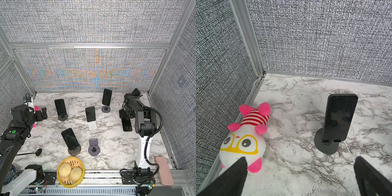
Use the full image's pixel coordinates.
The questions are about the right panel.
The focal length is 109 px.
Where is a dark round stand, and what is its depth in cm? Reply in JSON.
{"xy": [325, 147], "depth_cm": 36.6}
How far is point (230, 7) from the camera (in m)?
0.387
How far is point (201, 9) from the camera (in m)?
0.293
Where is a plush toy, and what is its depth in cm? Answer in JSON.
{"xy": [246, 136], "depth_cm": 30.4}
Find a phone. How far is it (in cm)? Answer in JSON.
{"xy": [338, 119], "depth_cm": 28.5}
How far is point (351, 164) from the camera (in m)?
0.340
